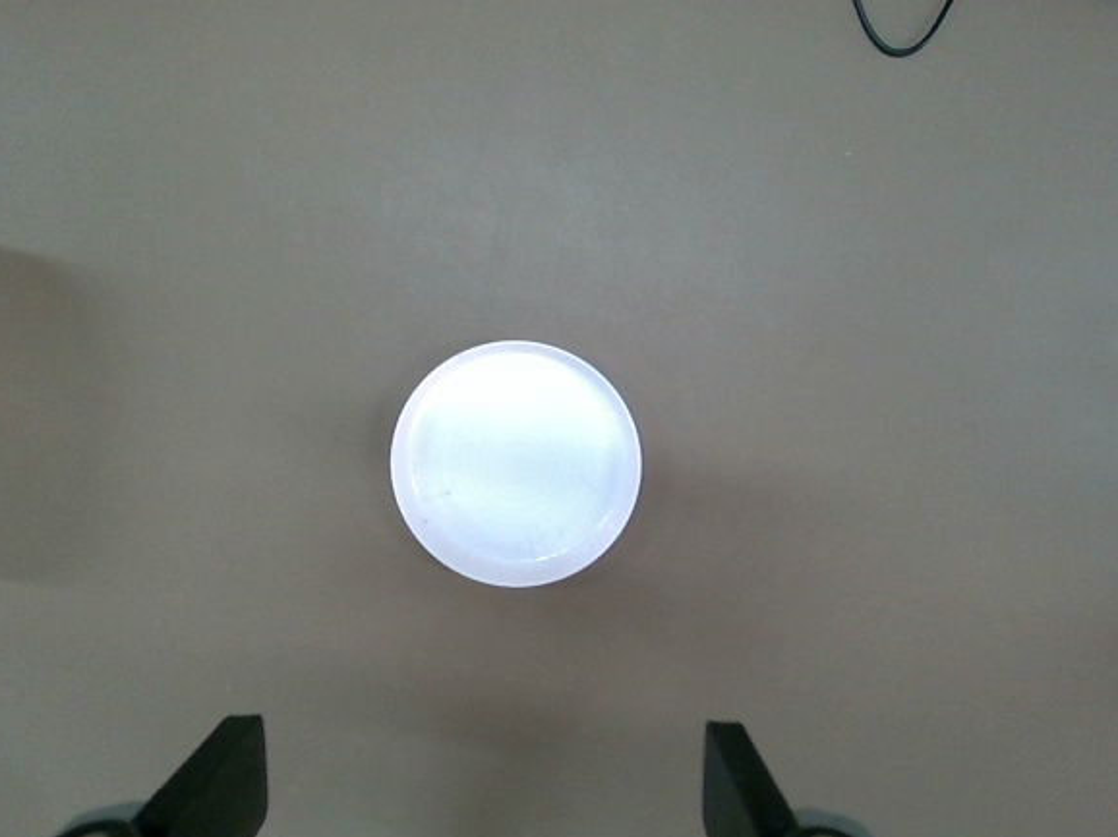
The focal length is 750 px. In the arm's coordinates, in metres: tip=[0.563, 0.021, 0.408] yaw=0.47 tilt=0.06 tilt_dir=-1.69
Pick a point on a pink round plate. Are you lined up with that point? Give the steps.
Pink round plate: pixel (515, 464)
Spot straight below the gripper: (538, 458)
Offset right in the image ≈ -0.017 m
Offset up in the image ≈ -0.005 m
Image right, in the arm's axes = (cos(yaw), sin(yaw)) = (cos(0.47), sin(0.47)) = (0.892, 0.453)
Image up, in the arm's axes = (-sin(yaw), cos(yaw)) = (-0.453, 0.892)
Move = offset right × image right + offset up × image up = -0.017 × (0.892, 0.453) + (-0.005) × (-0.453, 0.892) = (-0.013, -0.012) m
Goal = tip + move = (0.563, 0.021) + (-0.013, -0.012) = (0.550, 0.009) m
Distance to move = √((-0.013)² + (-0.012)²) = 0.018 m
Lined up (within 0.02 m)? 0.018 < 0.02, so yes
